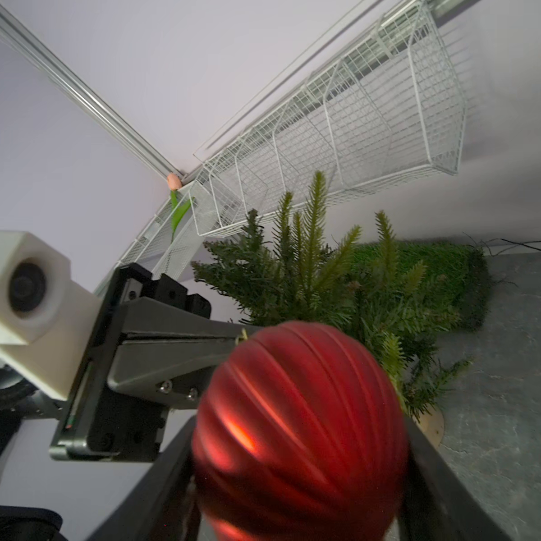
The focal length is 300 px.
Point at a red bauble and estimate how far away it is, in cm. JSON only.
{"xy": [300, 444], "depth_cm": 6.4}
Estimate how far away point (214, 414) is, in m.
0.070
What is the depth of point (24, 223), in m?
0.686
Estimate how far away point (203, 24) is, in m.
0.456
